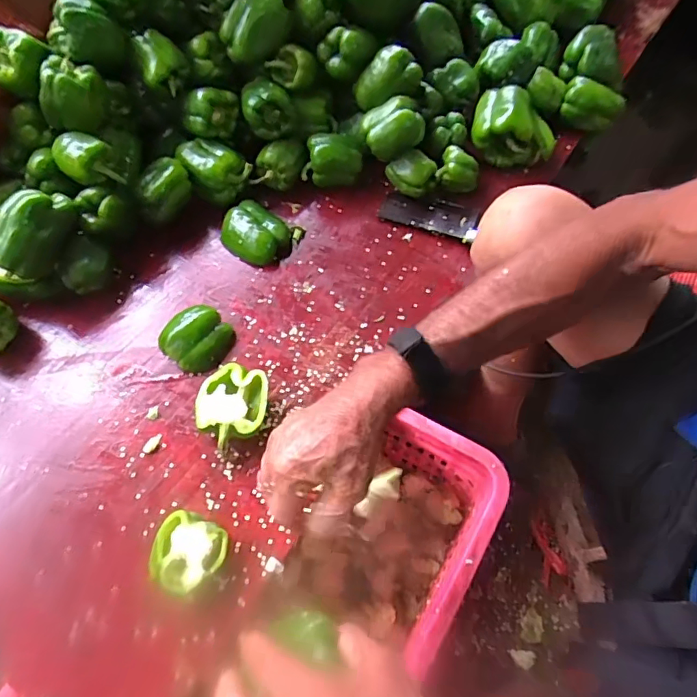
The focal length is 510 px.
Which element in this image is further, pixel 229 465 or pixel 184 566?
pixel 229 465

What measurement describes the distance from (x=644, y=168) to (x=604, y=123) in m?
0.518

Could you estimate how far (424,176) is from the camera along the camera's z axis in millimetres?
701

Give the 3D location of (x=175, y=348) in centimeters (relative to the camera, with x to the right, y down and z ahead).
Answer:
(-19.9, 0.0, 58.3)

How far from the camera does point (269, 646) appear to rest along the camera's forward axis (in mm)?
336

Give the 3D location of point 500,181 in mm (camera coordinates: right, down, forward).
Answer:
(222, -244, 737)

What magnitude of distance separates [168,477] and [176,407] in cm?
7.9

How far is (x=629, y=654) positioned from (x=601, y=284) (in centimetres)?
30.5

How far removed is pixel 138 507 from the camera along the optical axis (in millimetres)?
526

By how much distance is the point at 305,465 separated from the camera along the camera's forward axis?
1.213 ft

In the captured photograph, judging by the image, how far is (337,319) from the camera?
631mm

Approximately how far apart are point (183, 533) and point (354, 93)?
61.4 cm

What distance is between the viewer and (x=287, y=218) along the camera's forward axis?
0.718 m

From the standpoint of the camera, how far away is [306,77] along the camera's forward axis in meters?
0.687

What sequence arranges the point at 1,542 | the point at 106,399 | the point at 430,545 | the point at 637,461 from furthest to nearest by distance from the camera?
the point at 430,545, the point at 106,399, the point at 1,542, the point at 637,461

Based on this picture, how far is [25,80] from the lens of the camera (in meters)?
0.592

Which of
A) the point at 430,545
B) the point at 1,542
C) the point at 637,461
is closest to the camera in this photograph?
the point at 637,461

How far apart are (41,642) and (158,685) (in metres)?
0.117

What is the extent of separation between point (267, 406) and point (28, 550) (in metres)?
0.272

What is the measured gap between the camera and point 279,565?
498 millimetres

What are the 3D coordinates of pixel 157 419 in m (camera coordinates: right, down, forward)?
(-0.215, 0.080, 0.570)

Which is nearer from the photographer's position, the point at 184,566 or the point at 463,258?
the point at 184,566

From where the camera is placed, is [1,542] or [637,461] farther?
[1,542]
